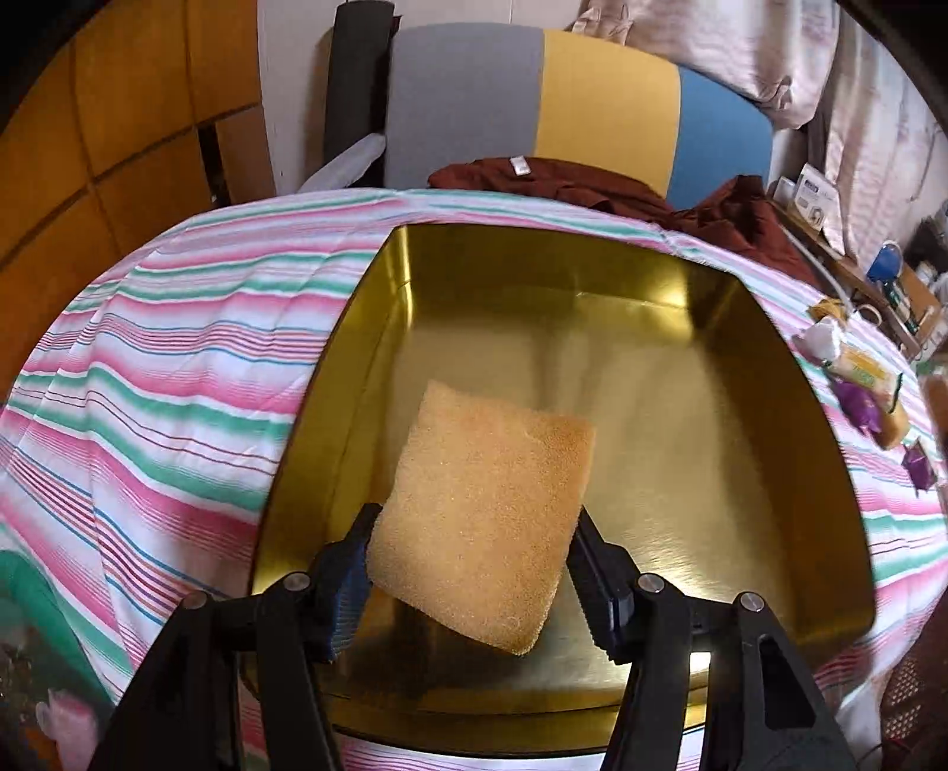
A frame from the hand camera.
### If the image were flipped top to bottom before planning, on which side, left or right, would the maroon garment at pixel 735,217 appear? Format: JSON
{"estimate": "right"}

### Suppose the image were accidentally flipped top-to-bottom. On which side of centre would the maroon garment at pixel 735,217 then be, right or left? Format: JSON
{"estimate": "right"}

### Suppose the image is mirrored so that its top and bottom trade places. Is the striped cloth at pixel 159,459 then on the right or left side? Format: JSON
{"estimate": "left"}

